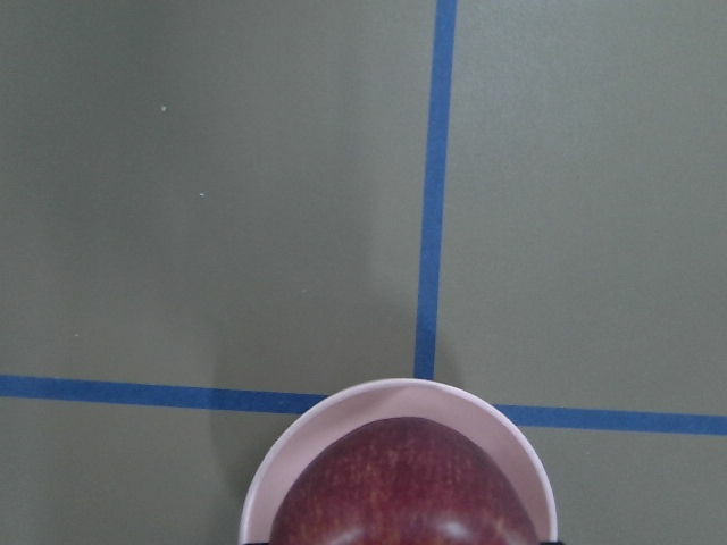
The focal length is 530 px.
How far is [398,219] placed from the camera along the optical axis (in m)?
0.25

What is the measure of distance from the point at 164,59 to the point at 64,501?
0.687 feet

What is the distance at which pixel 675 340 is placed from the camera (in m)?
0.26

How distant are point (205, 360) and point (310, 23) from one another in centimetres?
16.4

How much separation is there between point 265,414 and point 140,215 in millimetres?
110

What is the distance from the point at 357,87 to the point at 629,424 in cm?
21.0

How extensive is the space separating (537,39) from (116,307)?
23.5 centimetres

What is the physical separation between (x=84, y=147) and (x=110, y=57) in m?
0.04

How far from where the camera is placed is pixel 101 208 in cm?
24.1

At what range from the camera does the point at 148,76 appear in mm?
241

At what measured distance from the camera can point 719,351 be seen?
0.26 metres

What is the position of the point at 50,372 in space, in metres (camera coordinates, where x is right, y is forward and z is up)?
(-0.144, 0.242, -0.045)

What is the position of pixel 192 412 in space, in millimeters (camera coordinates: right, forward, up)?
(-80, 247, -65)

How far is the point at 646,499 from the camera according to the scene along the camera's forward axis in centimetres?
26.0

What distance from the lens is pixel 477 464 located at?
18.0 cm

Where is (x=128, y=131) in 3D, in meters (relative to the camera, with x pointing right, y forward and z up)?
(-0.107, 0.241, 0.066)

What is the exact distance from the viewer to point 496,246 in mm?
252

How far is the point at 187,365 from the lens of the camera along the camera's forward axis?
244 millimetres
